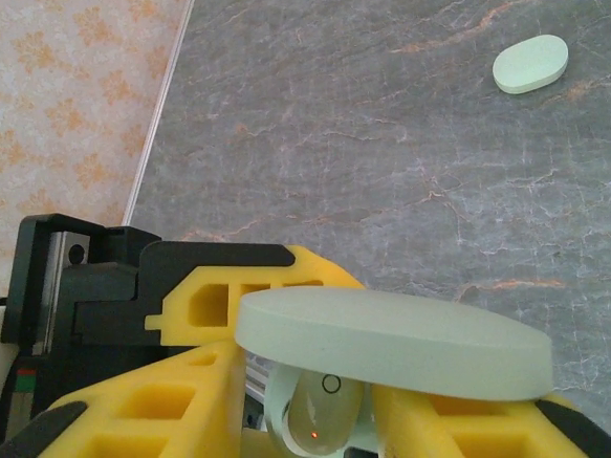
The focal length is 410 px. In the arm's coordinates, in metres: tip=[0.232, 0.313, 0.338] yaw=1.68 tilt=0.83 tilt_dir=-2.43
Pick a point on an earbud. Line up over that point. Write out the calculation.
Earbud: pixel (325, 406)
Where the gripper would land: (308, 357)
Gap right in the picture: about 0.004 m
Gap up in the picture: about -0.009 m
Picture right, in the arm's axes = (cos(yaw), sin(yaw)) = (cos(1.68), sin(1.68)) = (-0.109, 0.994)
Picture up, in the arm's axes = (-sin(yaw), cos(yaw)) = (-0.994, -0.109)
Move = gap right * picture right + gap up * picture up = 0.004 * (-0.109, 0.994) + (-0.009) * (-0.994, -0.109) = (0.009, 0.005) m
New position = tip + move = (0.232, 0.313) + (0.009, 0.005) = (0.241, 0.318) m
Length of the move = sqrt(0.009^2 + 0.005^2) = 0.010 m
Lined up to begin with (within 0.02 m)? 0.010 < 0.02, so yes
